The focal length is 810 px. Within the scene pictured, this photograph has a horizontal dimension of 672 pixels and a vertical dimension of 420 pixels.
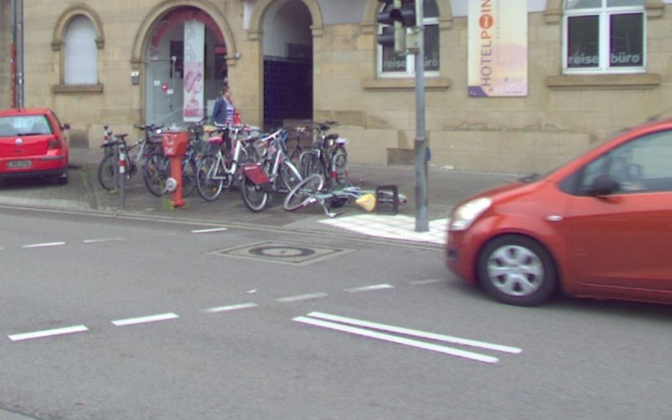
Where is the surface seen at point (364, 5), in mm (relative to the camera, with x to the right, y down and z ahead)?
(592, -4076, 16473)

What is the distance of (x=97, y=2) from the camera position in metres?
19.9

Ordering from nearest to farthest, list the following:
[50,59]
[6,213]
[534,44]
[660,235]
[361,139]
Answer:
[660,235] → [6,213] → [534,44] → [361,139] → [50,59]

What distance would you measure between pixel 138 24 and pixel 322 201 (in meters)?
10.3

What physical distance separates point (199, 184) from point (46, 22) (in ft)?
36.6

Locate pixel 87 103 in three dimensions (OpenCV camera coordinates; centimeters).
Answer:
(-647, -267, 2034)

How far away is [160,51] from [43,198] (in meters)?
7.72

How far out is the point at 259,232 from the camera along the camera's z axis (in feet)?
33.3

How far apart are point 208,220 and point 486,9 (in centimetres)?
740

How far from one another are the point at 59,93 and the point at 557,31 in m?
12.6

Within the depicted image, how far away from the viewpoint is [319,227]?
10446 millimetres

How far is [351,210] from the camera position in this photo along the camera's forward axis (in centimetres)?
1183

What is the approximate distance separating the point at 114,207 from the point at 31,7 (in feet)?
37.4

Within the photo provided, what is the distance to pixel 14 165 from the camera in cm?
1373

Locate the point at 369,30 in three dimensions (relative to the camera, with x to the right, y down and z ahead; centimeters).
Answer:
(68, -358, 1654)

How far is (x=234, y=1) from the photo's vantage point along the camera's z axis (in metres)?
18.0

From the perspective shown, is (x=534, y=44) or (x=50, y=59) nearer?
(x=534, y=44)

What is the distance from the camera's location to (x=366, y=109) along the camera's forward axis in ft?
55.3

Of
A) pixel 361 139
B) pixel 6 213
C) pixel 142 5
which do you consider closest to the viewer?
pixel 6 213

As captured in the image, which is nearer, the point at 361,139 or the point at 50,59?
the point at 361,139

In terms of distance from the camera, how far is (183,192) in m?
12.0

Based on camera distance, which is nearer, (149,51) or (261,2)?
(261,2)

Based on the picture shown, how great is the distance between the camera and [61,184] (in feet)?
48.4
